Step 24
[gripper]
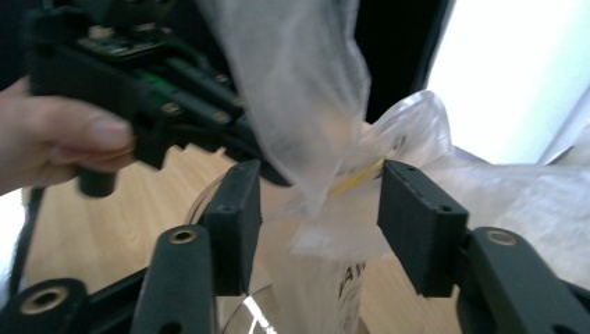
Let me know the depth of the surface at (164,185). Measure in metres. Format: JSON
{"value_m": 0.431}
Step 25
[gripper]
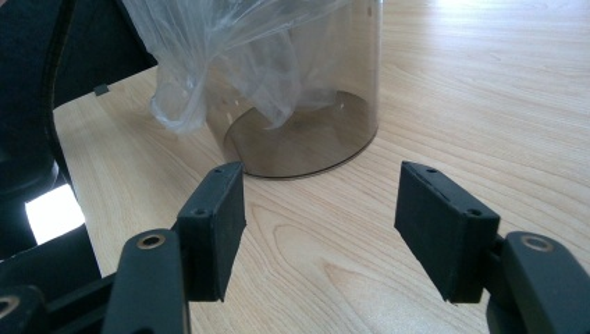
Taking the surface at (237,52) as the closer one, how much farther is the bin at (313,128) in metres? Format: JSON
{"value_m": 0.036}
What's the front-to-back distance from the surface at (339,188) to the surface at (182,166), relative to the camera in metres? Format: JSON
{"value_m": 0.061}
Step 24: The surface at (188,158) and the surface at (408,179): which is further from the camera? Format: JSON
{"value": "surface at (188,158)"}
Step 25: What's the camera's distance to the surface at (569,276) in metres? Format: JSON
{"value_m": 0.054}
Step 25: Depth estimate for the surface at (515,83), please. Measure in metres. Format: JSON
{"value_m": 0.263}
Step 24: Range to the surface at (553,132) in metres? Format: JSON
{"value_m": 1.439}
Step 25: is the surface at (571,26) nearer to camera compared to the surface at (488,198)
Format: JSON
{"value": false}
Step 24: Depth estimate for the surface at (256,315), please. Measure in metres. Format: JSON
{"value_m": 0.290}
